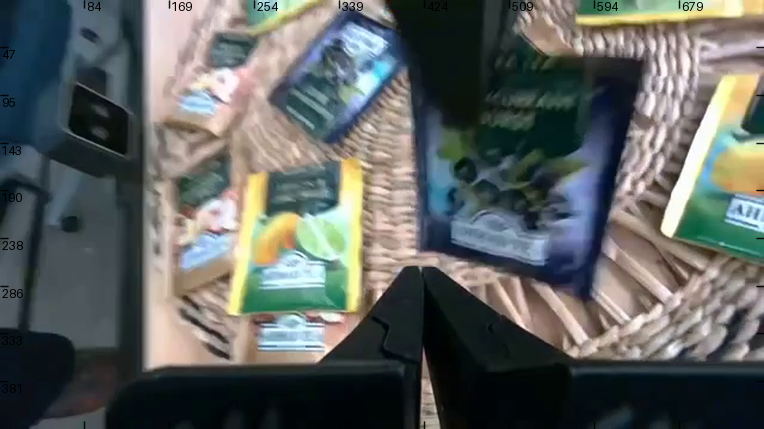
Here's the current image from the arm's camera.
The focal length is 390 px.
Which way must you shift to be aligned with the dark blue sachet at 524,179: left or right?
right

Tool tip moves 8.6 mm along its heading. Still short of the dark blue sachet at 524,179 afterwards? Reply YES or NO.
YES

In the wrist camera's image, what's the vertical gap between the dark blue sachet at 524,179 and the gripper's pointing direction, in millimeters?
up: 24 mm

